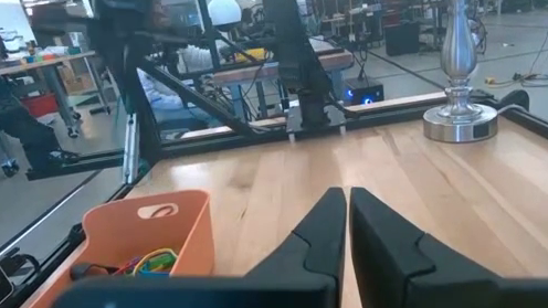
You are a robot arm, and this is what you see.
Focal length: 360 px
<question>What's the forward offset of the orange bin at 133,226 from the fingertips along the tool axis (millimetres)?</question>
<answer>256 millimeters from the fingertips.</answer>
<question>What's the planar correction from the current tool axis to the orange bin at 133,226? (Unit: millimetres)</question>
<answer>It's 214 millimeters to the left and 166 millimeters down in the gripper's frame.</answer>
